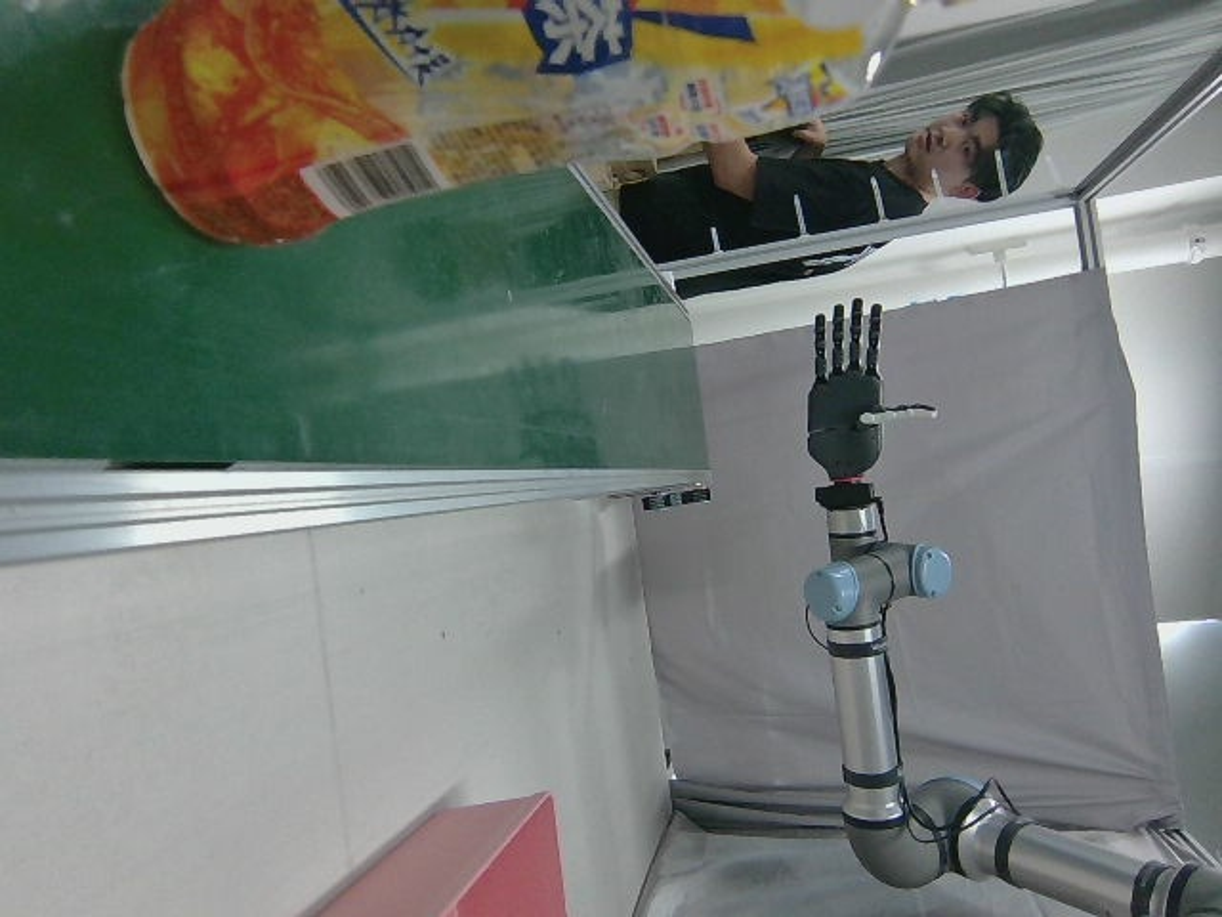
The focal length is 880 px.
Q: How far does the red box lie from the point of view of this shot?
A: Roughly 0.774 metres.
